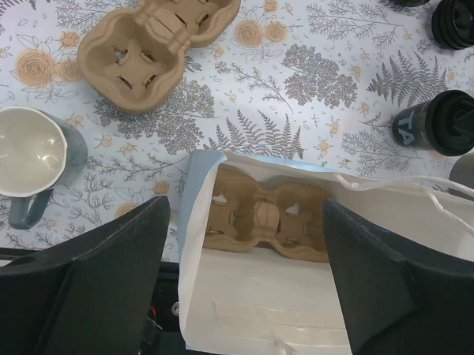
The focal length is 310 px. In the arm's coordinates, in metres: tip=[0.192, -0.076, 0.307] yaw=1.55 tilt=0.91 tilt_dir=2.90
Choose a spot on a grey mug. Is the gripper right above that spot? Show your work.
Grey mug: at (43, 150)
Spot straight below the gripper: (189, 182)
Offset right in the image ≈ -0.177 m
Offset up in the image ≈ 0.041 m
Image right, in the arm's axes = (cos(yaw), sin(yaw)) = (cos(1.55), sin(1.55)) = (0.021, 1.000)
Image up, in the arm's axes = (-sin(yaw), cos(yaw)) = (-1.000, 0.021)
Move = offset right × image right + offset up × image up = -0.177 × (0.021, 1.000) + 0.041 × (-1.000, 0.021) = (-0.045, -0.176) m
New position = tip + move = (0.192, -0.076) + (-0.045, -0.176) = (0.147, -0.252) m
Length of the move = √((-0.045)² + (-0.176)²) = 0.182 m
Lined up (within 0.02 m)? 0.182 ≥ 0.02, so no
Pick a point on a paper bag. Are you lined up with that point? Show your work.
Paper bag: at (248, 319)
Spot straight below the gripper: (189, 182)
Offset right in the image ≈ 0.022 m
Offset up in the image ≈ -0.090 m
Image right, in the arm's axes = (cos(yaw), sin(yaw)) = (cos(1.55), sin(1.55)) = (0.021, 1.000)
Image up, in the arm's axes = (-sin(yaw), cos(yaw)) = (-1.000, 0.021)
Move = offset right × image right + offset up × image up = 0.022 × (0.021, 1.000) + (-0.090) × (-1.000, 0.021) = (0.090, 0.020) m
New position = tip + move = (0.192, -0.076) + (0.090, 0.020) = (0.282, -0.056) m
Length of the move = √(0.090² + 0.020²) = 0.092 m
Lined up (within 0.02 m)? 0.092 ≥ 0.02, so no
